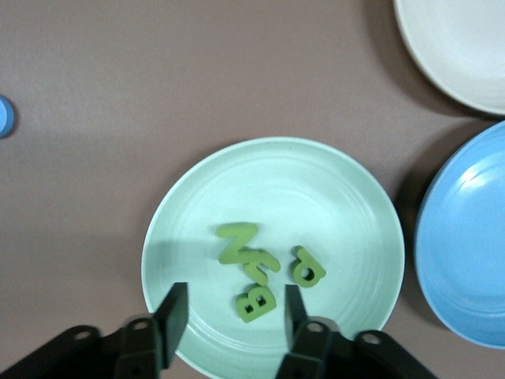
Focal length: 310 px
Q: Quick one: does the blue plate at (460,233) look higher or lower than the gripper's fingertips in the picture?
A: In the picture, the blue plate at (460,233) appears higher than the gripper's fingertips.
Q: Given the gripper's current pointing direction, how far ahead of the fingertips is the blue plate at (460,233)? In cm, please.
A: 9.5 centimeters in the pointing direction.
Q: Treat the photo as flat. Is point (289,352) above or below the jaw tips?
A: In the photo, point (289,352) is below the jaw tips.
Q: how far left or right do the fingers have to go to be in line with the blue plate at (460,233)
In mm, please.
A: For the blue plate at (460,233): 184 millimeters to the right.
